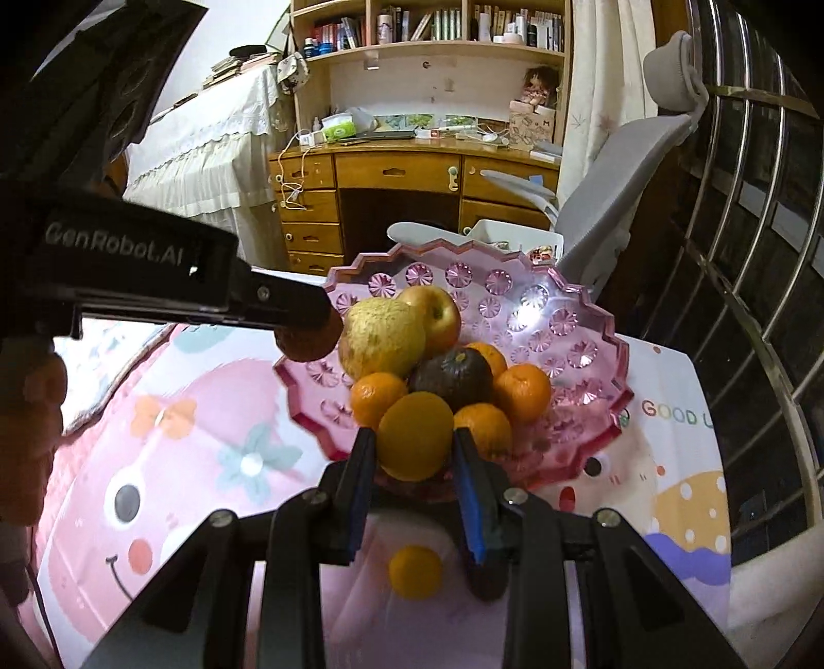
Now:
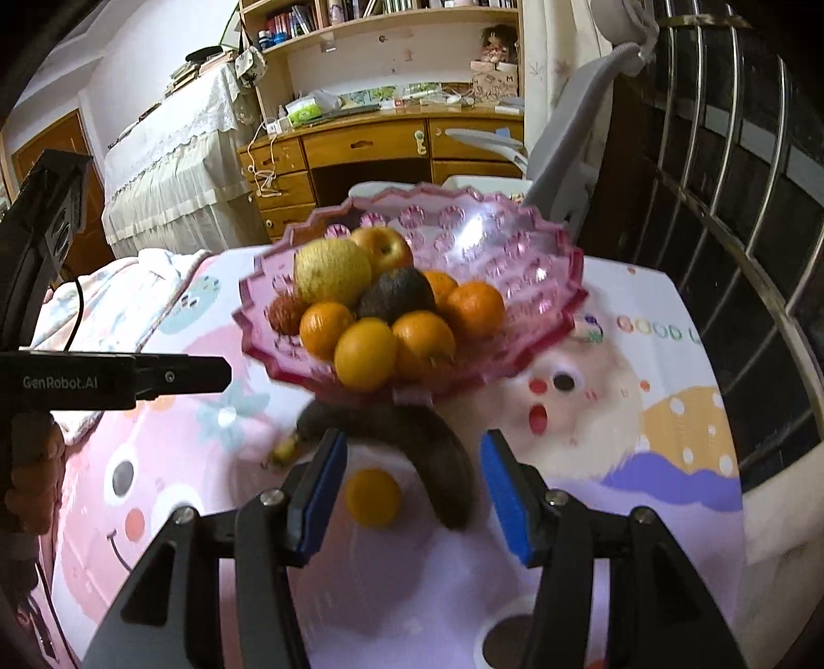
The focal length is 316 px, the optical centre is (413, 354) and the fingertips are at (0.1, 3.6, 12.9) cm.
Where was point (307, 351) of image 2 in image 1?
[357, 421]
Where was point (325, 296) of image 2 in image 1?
[379, 362]
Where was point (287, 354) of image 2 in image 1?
[333, 421]
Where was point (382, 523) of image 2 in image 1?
[424, 597]
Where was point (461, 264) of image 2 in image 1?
[504, 332]
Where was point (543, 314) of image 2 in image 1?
[586, 405]
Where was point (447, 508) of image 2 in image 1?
[482, 583]
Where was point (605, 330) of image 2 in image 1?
[631, 414]
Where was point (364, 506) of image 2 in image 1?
[407, 578]
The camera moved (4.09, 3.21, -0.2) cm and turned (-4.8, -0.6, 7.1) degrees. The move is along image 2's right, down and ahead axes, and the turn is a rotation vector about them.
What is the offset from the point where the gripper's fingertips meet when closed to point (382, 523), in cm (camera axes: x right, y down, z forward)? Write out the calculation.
In image 1: (424, 597)
Lens distortion: too large to triangulate
Estimated depth: about 15.5 cm
Right of the camera: about -1.7 cm
Down from the camera: about 9.3 cm
Offset = (right, down, depth) - fingertips = (-1.7, 9.3, 15.5) - (0.1, 3.6, 12.9) = (-1.8, 5.7, 2.6) cm
Between the fingers? no
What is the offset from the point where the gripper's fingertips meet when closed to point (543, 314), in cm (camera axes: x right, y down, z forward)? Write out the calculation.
In image 1: (586, 405)
Lens distortion: too large to triangulate
Estimated depth: about 19.7 cm
Right of the camera: about 8.6 cm
Down from the camera: about -2.7 cm
Offset = (right, down, depth) - fingertips = (8.6, -2.7, 19.7) - (0.1, 3.6, 12.9) = (8.5, -6.3, 6.8) cm
Between the fingers? no
